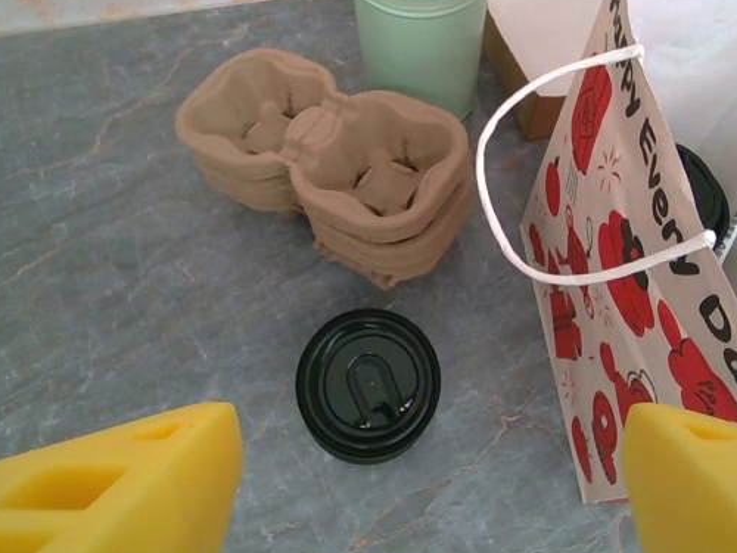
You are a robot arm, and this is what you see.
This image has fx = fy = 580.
> Nearest to the fingers out of the red-and-white bag seen at (625, 289) and the takeout coffee seen at (369, 384)?
The red-and-white bag.
> Should the hand be moved left or right to match up with the brown pulp cup carrier seen at (327, 157)?
Left.
> Would the gripper still be short of the brown pulp cup carrier seen at (327, 157) after advancing 70 centimetres in the direction it points?
No.
